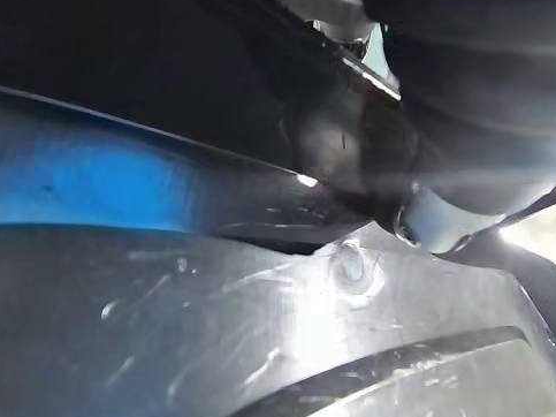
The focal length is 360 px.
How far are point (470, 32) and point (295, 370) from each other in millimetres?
132

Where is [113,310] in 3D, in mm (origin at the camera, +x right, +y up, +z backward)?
(-42, -26, -97)

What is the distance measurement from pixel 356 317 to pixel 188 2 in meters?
0.117

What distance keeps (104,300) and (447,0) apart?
124mm

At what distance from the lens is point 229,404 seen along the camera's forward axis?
0.143 m

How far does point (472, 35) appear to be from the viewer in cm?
8.8

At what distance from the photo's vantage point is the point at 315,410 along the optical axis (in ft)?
0.457

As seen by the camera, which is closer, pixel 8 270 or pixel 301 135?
pixel 8 270

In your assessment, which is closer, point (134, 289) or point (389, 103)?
point (134, 289)

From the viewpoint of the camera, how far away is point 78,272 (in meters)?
0.097

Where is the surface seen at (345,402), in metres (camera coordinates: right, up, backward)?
(0.025, -0.070, -0.130)

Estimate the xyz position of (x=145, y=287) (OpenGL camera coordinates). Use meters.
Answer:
(-0.036, -0.022, -0.102)

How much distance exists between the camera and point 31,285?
0.091 metres

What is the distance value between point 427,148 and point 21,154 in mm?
154

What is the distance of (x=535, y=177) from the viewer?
116 mm

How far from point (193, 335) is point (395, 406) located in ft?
0.269

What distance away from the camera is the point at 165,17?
118 millimetres

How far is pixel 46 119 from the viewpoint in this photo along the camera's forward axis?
15.4 centimetres

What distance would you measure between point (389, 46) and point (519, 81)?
4.2 centimetres

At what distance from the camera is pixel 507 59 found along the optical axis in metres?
0.092
